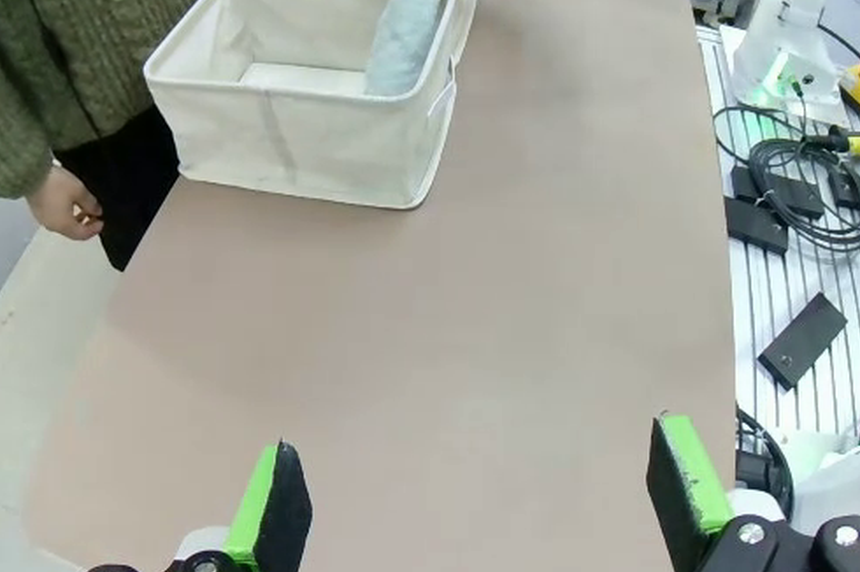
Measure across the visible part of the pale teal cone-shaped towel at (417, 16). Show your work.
Real size ~ 5.1 cm
Edge pixels: (387, 7), (436, 22)
Apparent size = sqrt((436 - 387)**2 + (22 - 7)**2) = 51 px
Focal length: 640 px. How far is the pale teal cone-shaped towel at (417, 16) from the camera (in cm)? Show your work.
Depth = focal length * real size / apparent size = 640 * 5.1 / 51 = 64.0 cm
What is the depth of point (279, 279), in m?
0.591
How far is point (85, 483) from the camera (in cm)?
47.2
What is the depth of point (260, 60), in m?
0.781
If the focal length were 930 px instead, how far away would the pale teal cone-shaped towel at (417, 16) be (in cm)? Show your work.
Depth = focal length * real size / apparent size = 930 * 5.1 / 51 = 93.0 cm
